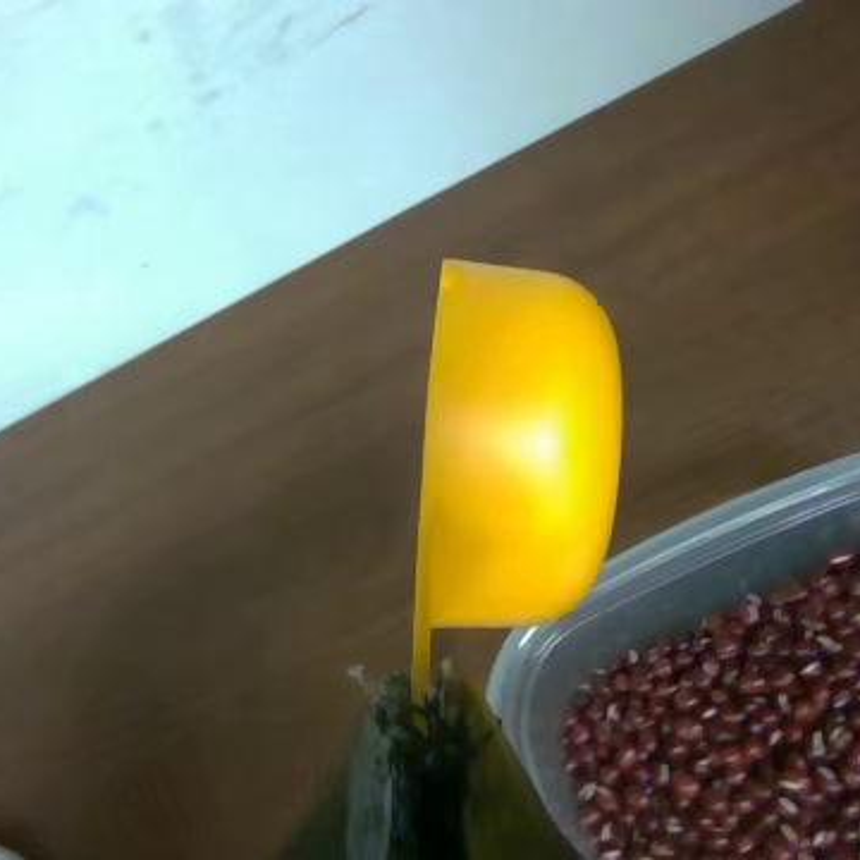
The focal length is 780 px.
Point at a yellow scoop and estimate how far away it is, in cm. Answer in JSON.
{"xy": [521, 428], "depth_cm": 10.8}
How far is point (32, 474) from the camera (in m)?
0.476
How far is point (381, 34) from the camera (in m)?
0.386
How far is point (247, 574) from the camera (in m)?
0.372
